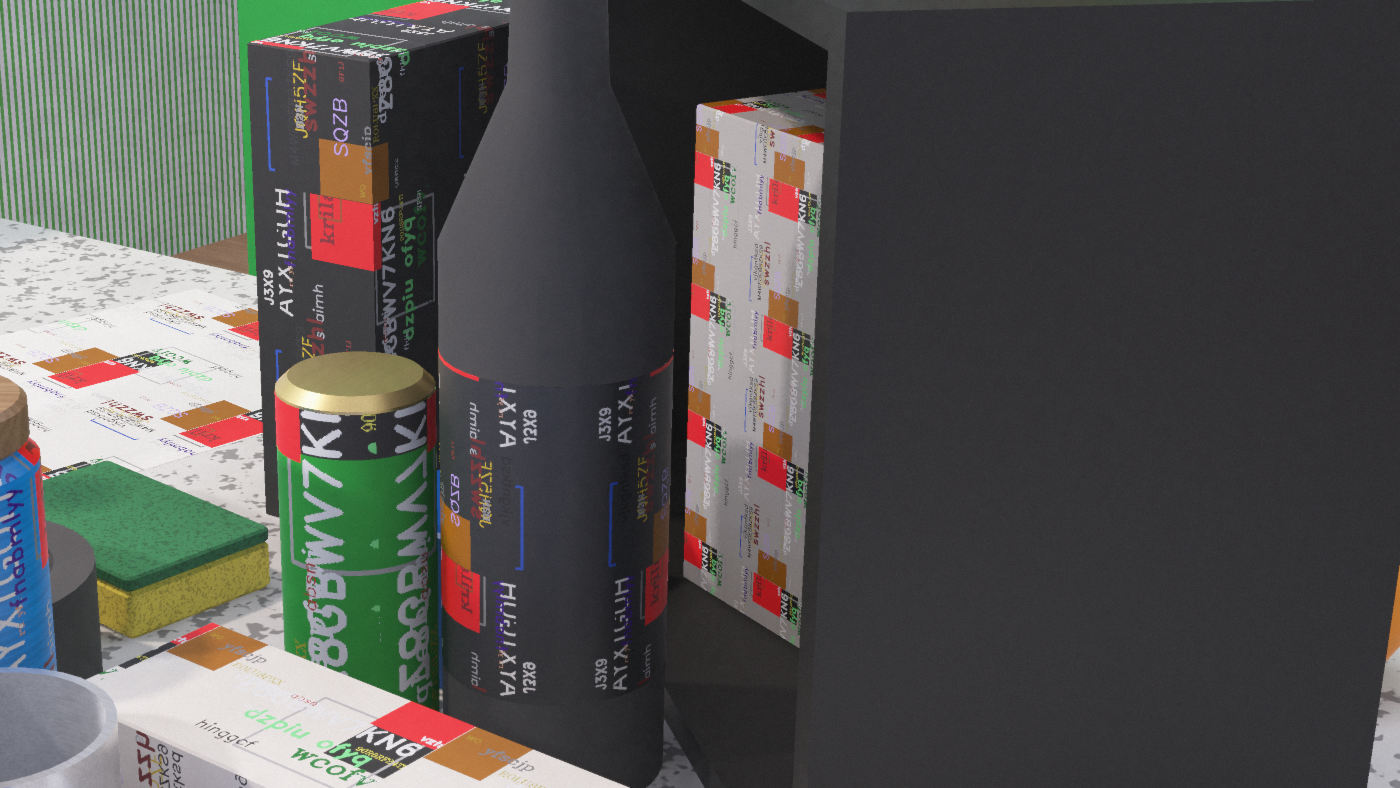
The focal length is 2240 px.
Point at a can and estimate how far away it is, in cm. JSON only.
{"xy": [360, 519], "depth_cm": 73.6}
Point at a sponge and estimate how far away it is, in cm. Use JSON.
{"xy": [156, 546], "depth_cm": 87.3}
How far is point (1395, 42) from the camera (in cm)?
62.6
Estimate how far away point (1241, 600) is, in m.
0.675
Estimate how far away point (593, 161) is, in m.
0.685
